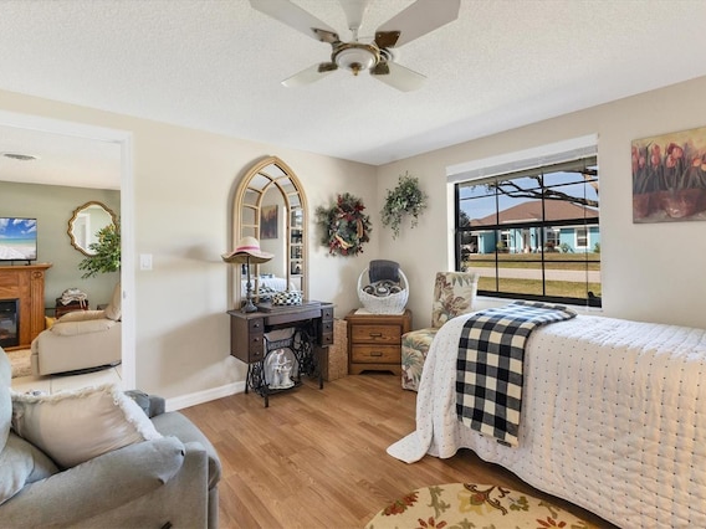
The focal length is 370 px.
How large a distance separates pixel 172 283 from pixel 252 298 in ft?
2.24

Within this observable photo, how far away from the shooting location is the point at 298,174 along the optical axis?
386 centimetres

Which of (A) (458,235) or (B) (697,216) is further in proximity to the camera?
(A) (458,235)

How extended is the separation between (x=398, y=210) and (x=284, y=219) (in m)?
1.26

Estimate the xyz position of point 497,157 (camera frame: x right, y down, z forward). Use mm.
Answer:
(1318, -977, 3339)

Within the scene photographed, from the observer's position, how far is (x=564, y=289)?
3.07 m

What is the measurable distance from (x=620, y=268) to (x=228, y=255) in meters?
3.05

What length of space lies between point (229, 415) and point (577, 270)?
302cm

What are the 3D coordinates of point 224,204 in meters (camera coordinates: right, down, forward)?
(-1.14, -0.54, 3.40)

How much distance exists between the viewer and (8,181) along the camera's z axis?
5341 mm

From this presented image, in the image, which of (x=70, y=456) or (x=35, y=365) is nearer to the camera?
(x=70, y=456)

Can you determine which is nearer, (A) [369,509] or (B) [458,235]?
(A) [369,509]

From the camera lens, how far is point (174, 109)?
111 inches

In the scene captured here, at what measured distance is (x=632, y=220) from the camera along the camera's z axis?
2557 mm

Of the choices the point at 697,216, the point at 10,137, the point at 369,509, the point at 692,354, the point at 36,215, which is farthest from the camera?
the point at 36,215

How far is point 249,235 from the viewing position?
3.52 metres

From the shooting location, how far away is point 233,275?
343cm

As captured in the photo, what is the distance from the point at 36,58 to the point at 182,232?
140cm

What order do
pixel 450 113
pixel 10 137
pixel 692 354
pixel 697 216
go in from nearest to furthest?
pixel 692 354
pixel 697 216
pixel 450 113
pixel 10 137

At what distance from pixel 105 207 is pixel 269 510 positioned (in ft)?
19.0

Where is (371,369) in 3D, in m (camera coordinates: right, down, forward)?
(0.19, 1.08, 3.83)

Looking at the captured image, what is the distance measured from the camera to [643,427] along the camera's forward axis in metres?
1.51

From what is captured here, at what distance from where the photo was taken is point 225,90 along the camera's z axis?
249 centimetres
